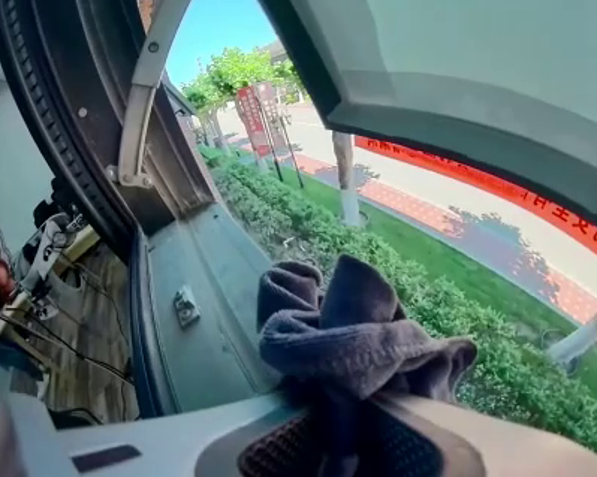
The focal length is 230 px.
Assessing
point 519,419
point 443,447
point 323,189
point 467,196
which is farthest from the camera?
point 323,189

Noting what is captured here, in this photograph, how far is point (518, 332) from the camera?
6.476 ft

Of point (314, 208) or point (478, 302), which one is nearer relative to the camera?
point (478, 302)

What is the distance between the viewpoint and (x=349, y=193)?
4158 mm

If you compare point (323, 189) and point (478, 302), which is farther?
point (323, 189)

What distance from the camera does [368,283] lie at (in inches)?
3.65

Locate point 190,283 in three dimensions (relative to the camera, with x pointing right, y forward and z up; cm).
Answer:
(-9.7, 19.9, -3.7)

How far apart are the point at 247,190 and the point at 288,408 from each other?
4.752m

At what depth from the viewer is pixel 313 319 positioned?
0.100 m

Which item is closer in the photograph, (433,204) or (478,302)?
(478,302)

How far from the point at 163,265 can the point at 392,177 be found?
4.292 metres

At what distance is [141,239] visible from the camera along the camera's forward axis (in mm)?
253

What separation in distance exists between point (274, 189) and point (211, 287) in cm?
450.2

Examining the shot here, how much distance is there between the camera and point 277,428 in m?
0.061

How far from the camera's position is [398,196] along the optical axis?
155.14 inches

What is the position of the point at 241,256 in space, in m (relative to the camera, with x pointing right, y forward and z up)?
(-0.054, 0.221, -0.016)

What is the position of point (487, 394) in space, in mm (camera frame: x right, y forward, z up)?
(2056, 1606, -1720)

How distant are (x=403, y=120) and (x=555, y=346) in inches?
154.84

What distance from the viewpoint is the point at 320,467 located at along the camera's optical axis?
76mm

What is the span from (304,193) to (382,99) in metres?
4.297

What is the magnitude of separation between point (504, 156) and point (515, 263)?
4114 mm

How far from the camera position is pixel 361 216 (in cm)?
414.4

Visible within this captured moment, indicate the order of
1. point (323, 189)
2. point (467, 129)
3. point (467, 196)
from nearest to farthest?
point (467, 129), point (467, 196), point (323, 189)
